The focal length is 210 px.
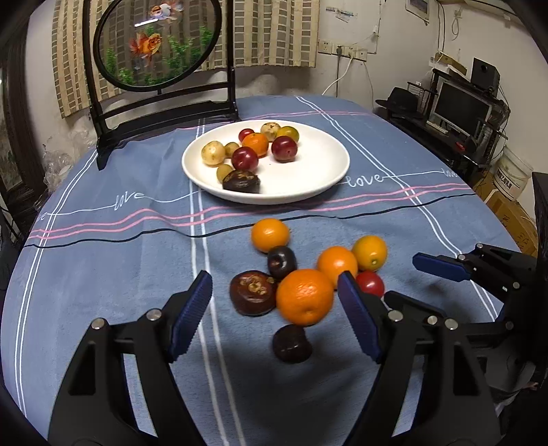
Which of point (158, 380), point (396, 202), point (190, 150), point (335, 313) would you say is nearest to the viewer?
point (158, 380)

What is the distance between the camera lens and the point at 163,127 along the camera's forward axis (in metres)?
0.419

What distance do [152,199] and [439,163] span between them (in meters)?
0.575

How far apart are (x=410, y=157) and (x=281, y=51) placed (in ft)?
2.561

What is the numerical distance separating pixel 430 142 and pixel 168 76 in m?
1.172

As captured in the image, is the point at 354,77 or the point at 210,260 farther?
the point at 354,77

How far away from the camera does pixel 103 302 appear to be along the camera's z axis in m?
0.152

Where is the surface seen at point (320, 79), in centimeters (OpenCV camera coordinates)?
(27.2, -79.2, 100.3)

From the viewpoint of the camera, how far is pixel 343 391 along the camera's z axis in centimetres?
11.4

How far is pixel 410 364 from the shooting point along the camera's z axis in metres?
0.044

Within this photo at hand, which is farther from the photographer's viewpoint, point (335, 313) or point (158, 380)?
point (335, 313)

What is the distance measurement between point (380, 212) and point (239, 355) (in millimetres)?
232

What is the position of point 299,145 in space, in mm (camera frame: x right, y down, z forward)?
(48, -133, 371)

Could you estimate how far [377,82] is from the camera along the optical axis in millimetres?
1051

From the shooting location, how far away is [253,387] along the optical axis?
12.1cm

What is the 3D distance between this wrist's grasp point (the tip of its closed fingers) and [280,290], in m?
0.029

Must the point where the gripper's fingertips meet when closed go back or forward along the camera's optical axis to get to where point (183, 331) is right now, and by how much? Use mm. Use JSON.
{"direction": "back", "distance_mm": 59}

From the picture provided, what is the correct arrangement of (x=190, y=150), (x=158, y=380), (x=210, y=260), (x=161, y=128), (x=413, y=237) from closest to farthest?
1. (x=158, y=380)
2. (x=210, y=260)
3. (x=413, y=237)
4. (x=190, y=150)
5. (x=161, y=128)

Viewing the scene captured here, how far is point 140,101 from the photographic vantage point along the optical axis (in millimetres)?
355

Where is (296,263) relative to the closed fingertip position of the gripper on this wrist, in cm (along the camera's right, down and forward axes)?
(2.1, 0.7, 5.8)

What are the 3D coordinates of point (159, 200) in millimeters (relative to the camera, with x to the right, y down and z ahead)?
(-161, -24, 264)

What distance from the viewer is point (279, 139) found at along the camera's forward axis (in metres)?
0.307

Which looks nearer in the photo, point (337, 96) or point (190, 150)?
point (190, 150)

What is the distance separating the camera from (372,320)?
0.231 feet

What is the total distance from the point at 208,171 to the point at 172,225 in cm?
11.2

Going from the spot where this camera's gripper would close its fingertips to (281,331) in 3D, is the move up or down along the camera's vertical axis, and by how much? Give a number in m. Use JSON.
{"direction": "down", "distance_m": 0.050}

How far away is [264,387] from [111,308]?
0.162 meters
